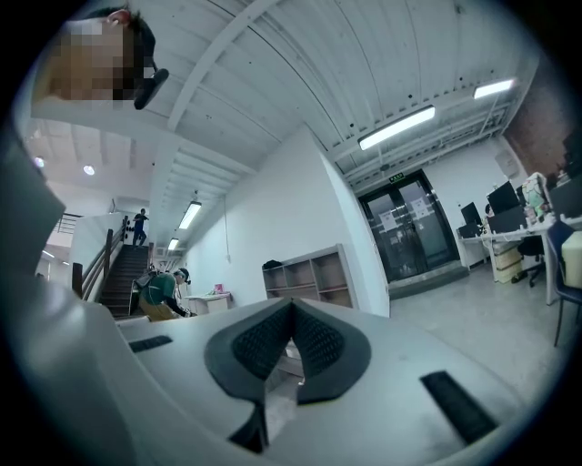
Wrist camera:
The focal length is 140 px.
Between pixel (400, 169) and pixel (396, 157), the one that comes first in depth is pixel (396, 157).
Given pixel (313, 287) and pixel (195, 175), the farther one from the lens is pixel (195, 175).
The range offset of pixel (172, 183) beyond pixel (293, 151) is 0.26 m.
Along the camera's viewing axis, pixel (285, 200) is 1.54 m out.
